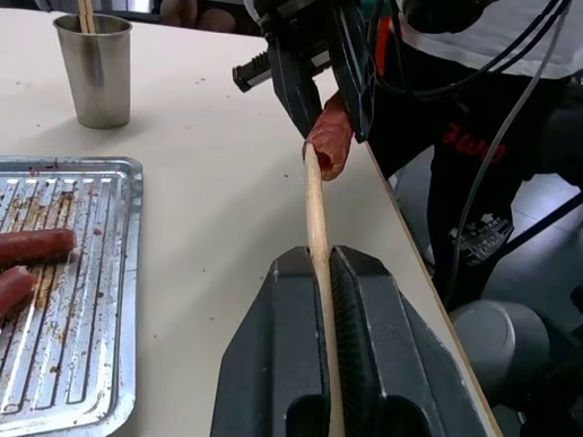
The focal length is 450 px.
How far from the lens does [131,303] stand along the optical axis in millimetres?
244

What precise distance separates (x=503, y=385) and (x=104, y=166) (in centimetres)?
38.8

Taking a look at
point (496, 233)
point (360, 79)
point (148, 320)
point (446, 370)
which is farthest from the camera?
point (496, 233)

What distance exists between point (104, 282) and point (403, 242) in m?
0.210

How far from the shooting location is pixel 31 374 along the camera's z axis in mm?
207

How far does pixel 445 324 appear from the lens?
0.273 metres

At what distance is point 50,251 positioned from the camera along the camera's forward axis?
0.871ft

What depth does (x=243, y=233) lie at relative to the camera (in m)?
0.324

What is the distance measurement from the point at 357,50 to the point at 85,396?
20.1 centimetres

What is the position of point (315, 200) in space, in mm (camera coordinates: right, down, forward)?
(6, -5, 118)

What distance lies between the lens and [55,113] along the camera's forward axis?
1.490 ft

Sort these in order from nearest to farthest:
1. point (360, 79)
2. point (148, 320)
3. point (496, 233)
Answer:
point (360, 79) < point (148, 320) < point (496, 233)

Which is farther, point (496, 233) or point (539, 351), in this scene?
point (496, 233)

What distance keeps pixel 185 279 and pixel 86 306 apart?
2.35 inches

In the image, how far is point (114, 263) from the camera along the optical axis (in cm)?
27.2

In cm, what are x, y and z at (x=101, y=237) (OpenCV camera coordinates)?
(-12.6, 1.3, 29.1)

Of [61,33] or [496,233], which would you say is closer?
[61,33]

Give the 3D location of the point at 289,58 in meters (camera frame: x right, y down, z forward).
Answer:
(-0.001, -0.083, 0.232)

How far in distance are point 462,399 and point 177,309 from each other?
0.218 meters

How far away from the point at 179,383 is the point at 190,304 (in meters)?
0.054

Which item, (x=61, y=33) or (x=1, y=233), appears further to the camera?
(x=61, y=33)

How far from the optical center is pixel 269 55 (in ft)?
0.792

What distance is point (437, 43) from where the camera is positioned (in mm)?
737
